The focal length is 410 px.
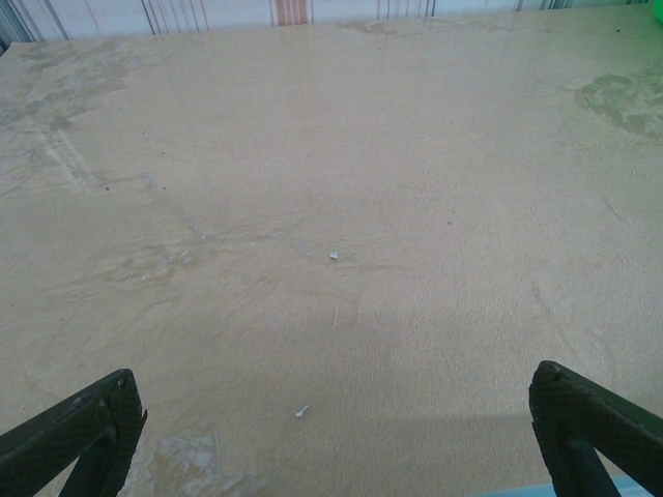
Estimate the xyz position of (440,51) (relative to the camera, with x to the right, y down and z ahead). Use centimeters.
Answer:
(9.1, -15.7, 32.3)

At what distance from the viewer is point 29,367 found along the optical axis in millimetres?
170

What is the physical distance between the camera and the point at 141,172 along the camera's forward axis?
24.6 centimetres

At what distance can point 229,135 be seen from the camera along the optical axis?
265mm

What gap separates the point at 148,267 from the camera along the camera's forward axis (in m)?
0.200

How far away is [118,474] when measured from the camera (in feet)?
0.286

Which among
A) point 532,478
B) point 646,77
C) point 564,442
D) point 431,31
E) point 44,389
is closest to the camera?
point 564,442

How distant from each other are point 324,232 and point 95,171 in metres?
0.153

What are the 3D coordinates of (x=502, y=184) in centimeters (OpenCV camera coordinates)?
(9.9, -3.4, 22.6)

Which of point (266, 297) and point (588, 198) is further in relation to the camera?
point (588, 198)

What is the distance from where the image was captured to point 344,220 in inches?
8.45

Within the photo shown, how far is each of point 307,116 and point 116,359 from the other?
18.7 cm

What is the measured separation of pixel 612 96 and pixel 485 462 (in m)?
0.265

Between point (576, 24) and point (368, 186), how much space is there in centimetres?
27.4

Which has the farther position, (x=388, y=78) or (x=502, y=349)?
(x=388, y=78)

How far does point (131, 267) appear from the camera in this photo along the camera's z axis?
20.0 centimetres

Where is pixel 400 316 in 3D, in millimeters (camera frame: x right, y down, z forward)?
(32, 31, 178)

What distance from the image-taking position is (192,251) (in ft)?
0.674

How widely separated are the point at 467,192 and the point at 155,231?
17.1cm

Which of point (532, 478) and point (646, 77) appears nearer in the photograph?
point (532, 478)

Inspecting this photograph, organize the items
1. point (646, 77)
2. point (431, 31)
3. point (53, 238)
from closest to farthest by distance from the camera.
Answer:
point (53, 238)
point (646, 77)
point (431, 31)

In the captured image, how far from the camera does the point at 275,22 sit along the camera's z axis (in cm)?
39.9

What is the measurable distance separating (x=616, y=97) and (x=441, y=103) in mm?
120
